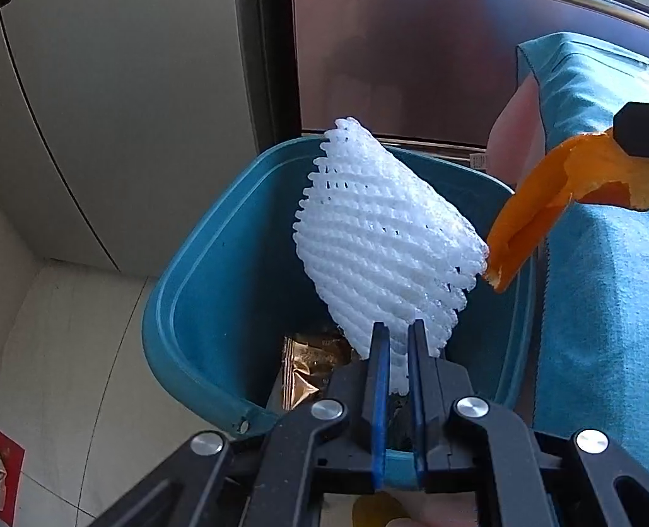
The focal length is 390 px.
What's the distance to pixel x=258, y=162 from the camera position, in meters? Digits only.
0.251
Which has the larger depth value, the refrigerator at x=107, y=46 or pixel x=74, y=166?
pixel x=74, y=166
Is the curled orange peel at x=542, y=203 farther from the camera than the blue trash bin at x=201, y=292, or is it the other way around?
blue trash bin
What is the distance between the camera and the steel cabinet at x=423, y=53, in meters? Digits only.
0.505
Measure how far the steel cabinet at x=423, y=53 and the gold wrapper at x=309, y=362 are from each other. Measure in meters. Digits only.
0.470
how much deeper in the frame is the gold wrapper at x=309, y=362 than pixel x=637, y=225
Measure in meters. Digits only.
0.147
